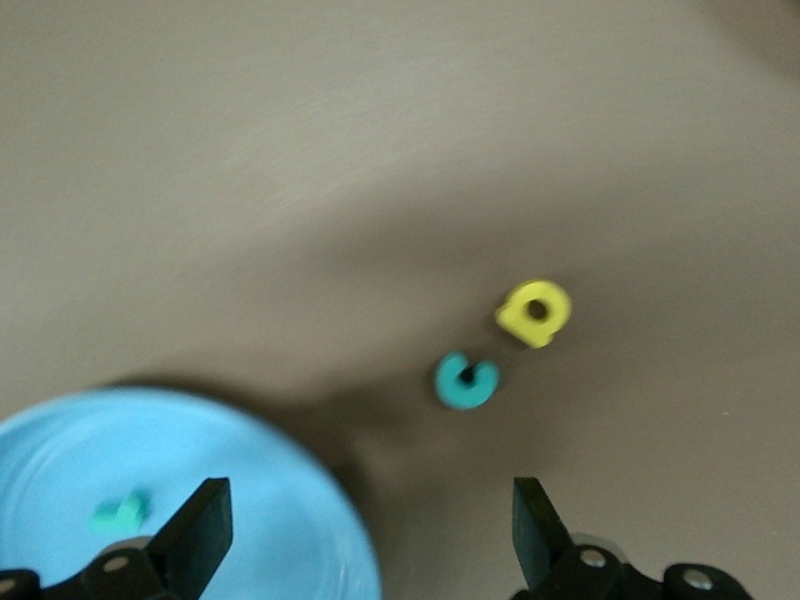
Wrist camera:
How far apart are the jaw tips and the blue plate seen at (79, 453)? Looks like 14.3 cm.
